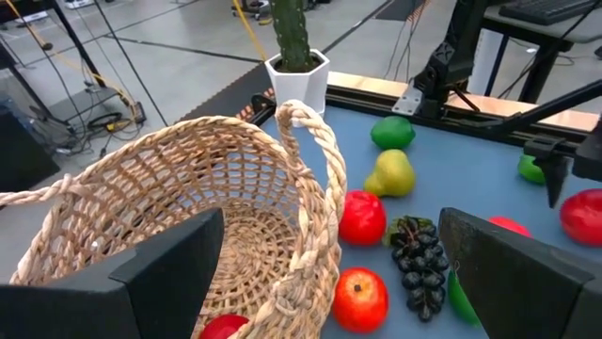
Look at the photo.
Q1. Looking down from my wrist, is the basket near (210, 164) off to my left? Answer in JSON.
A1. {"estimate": true}

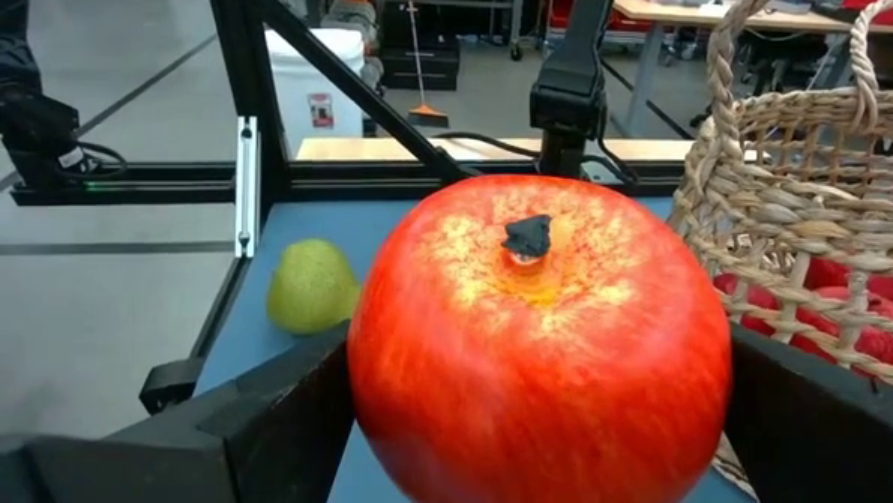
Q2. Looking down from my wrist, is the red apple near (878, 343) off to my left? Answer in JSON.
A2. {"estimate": false}

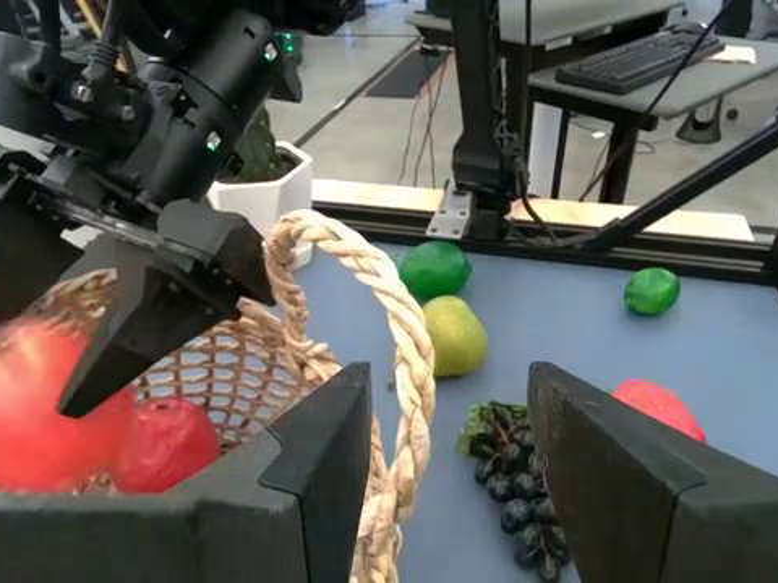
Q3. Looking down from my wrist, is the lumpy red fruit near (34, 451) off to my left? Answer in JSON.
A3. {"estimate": true}

